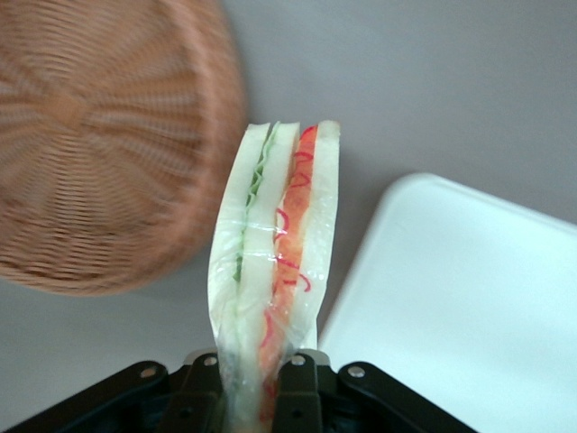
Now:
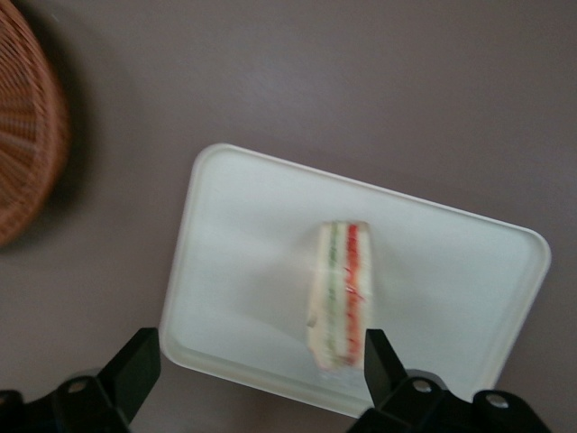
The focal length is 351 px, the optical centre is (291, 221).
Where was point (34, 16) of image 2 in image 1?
out of view
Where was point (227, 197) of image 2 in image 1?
[416, 235]
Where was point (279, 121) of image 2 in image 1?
[502, 150]
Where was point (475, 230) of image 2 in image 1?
out of view
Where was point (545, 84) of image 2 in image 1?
out of view
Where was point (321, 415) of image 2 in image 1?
out of view
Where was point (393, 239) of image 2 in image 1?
out of view
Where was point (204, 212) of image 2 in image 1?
[383, 251]
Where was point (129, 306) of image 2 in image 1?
hidden
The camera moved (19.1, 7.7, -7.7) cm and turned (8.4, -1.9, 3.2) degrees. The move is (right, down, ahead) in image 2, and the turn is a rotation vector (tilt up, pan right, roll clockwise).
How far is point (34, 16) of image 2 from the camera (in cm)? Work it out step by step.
Same point in image 1: out of view, so can't triangulate
Estimated depth ≈ 35.8 cm
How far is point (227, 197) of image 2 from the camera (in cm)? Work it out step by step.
Same point in image 1: (416, 235)
Lens distortion: small
Without the rotation = (416, 235) rotated by (-8.4, 1.9, -3.2) degrees = (433, 280)
Disparity in x = 433 - 227 = 206 px
Pixels from centre = 433 - 291 = 142 px
Depth = (focal length * move right - pixels from centre * move ahead) / disparity = (351 * 19.1 - 142 * (-7.7)) / 206 = (6704.1 - (-1093.4)) / 206 = 7797.5 / 206 = 37.9 cm
